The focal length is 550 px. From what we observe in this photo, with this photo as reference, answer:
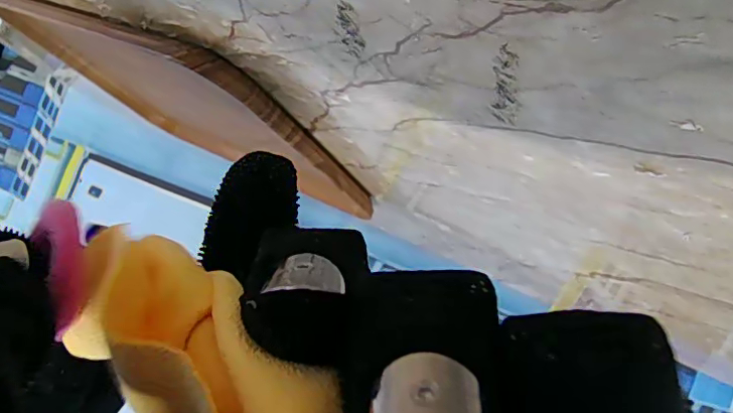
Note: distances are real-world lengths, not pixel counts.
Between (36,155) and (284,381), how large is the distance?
0.957 meters

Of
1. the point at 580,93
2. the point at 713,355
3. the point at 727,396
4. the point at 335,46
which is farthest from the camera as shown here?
the point at 727,396

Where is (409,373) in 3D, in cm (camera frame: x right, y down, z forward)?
(0.5, 1.9, 6.1)

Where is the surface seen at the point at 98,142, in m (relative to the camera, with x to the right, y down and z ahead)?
(-0.421, -0.100, 0.832)

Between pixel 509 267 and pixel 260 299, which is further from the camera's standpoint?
pixel 509 267

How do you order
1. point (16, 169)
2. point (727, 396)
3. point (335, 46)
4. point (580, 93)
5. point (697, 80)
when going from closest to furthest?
point (697, 80)
point (580, 93)
point (335, 46)
point (727, 396)
point (16, 169)

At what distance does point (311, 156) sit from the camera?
34.3 cm

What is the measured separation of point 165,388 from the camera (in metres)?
0.074

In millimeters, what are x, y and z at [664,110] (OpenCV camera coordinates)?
(72, -23, 142)

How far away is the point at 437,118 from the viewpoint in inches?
8.65

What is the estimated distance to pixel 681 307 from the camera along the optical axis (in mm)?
287

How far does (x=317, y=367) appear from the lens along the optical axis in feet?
0.230

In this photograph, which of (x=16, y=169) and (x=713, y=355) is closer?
(x=713, y=355)

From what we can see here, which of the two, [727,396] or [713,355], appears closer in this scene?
[713,355]

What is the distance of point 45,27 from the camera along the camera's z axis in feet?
1.238

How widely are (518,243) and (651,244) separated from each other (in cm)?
11.1

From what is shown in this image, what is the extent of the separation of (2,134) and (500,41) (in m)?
0.975

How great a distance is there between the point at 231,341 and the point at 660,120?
0.408ft

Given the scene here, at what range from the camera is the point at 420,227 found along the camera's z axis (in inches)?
17.49

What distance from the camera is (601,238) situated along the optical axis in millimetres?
253

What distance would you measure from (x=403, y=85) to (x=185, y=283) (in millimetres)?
138

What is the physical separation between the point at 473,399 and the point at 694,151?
0.125 m

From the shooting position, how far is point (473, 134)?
214mm
